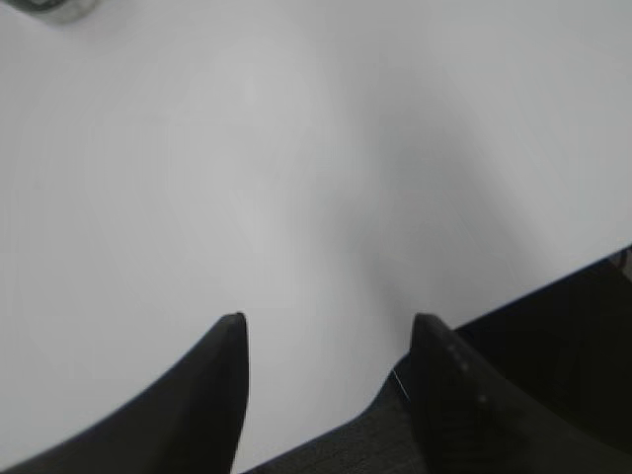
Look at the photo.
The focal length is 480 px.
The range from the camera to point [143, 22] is 30.7 centimetres.
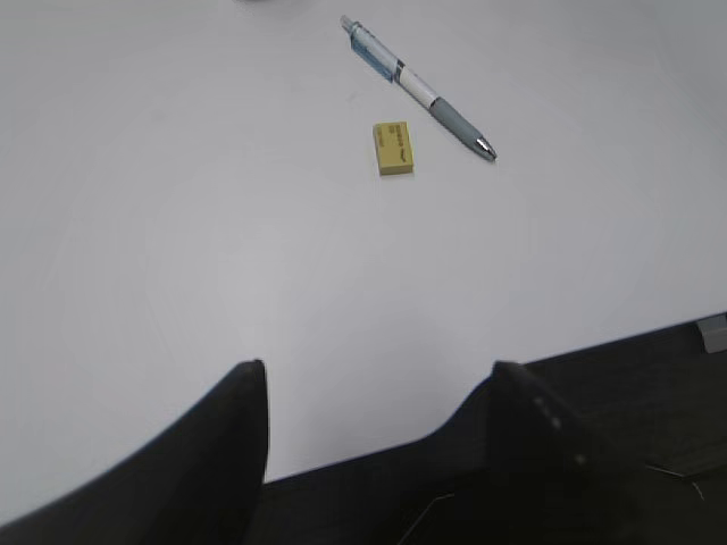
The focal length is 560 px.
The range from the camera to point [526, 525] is 9.5 centimetres.
